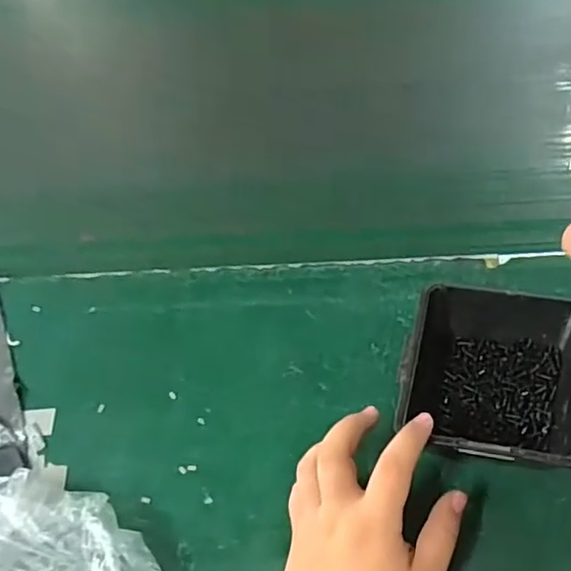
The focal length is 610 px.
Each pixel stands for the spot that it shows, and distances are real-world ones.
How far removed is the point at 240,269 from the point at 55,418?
0.189m

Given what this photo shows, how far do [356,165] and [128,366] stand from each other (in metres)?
0.458

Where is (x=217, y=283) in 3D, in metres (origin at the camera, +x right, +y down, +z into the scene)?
(-0.054, 0.003, 0.542)

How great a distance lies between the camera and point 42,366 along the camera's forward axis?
20.87 inches

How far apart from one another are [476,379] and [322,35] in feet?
1.799

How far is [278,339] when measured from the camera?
0.498m

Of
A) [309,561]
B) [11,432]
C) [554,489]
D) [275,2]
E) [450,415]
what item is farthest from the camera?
[275,2]

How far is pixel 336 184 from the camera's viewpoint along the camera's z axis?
84.5cm

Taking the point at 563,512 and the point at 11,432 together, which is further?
the point at 11,432

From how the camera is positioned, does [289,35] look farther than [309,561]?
Yes

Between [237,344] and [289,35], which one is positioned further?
[289,35]

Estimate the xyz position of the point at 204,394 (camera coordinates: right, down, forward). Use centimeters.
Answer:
(-6.0, 8.7, 48.1)

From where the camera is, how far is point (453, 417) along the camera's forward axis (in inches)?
16.43

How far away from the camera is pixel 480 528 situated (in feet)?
1.242

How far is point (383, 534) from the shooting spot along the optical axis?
0.325 metres

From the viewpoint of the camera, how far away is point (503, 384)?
419mm

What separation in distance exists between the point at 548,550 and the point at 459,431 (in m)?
0.100

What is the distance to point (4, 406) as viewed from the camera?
0.508 metres

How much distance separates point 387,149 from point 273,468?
535mm

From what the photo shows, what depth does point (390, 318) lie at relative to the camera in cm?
48.9

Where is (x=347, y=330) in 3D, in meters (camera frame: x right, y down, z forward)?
(0.051, 0.038, 0.490)

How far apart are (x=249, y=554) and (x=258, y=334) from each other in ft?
0.575

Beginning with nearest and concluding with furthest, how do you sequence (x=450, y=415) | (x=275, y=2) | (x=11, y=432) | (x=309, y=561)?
(x=309, y=561) < (x=450, y=415) < (x=11, y=432) < (x=275, y=2)
